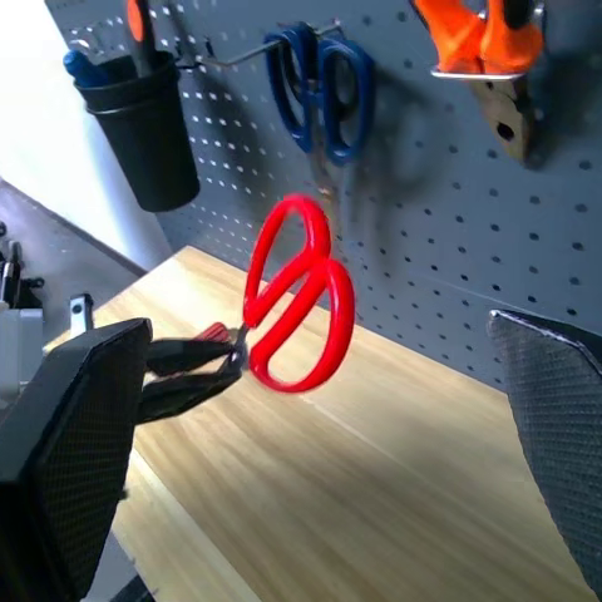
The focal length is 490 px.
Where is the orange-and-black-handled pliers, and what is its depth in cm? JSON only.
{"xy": [499, 44], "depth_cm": 19.0}
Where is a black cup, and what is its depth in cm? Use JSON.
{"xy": [137, 112], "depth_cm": 37.9}
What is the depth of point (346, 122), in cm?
32.0
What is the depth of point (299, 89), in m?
0.310
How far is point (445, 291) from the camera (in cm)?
39.1
